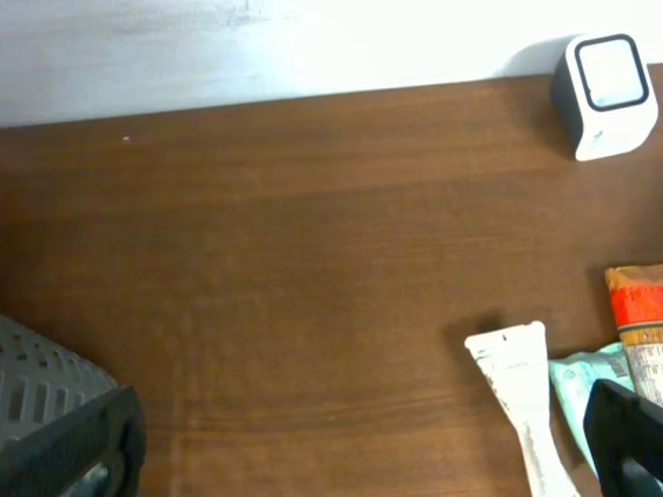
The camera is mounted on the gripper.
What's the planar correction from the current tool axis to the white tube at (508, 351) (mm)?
right: 136 / down: 206
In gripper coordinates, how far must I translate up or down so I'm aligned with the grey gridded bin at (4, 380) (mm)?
down: 121
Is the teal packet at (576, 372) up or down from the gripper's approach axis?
down
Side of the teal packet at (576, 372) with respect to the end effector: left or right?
right
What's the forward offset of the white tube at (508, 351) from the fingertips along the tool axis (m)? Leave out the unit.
0.274
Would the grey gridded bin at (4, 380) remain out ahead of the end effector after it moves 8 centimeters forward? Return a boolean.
true
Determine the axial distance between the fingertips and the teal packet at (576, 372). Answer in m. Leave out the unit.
0.263
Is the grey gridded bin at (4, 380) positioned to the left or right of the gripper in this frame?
left
